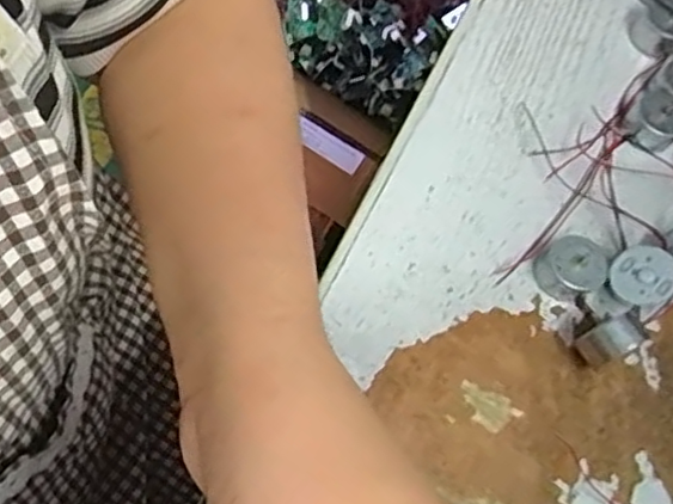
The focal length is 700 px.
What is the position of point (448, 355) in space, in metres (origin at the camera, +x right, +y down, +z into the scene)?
(0.043, 0.041, 0.289)

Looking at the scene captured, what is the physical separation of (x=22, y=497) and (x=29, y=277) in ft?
0.548

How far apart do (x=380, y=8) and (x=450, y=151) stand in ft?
0.869

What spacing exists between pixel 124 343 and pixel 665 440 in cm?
29.8

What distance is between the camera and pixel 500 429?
0.281m

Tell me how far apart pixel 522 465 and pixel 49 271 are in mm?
188

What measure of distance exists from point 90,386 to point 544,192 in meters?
0.243

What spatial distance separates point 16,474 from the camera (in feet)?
1.026

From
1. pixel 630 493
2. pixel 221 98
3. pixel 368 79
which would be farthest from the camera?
pixel 368 79

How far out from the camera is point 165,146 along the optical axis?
0.817ft

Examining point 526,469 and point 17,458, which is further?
point 17,458

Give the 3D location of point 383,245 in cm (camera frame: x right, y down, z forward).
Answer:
(1.8, -0.2, 30.1)

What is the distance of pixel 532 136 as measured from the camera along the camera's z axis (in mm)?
337

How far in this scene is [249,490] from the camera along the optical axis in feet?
0.535

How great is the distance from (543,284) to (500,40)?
127 mm

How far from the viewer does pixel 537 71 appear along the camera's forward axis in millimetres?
358

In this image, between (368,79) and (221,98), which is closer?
(221,98)

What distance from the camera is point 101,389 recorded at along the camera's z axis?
37.1 cm

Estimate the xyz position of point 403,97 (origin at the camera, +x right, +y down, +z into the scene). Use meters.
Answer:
(0.046, -0.113, 0.545)

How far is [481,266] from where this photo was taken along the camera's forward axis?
0.307 m

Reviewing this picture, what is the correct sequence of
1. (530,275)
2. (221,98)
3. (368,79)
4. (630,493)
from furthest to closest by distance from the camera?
1. (368,79)
2. (530,275)
3. (630,493)
4. (221,98)

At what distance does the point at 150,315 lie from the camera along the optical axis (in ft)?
1.515

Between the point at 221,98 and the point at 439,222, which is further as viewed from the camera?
the point at 439,222
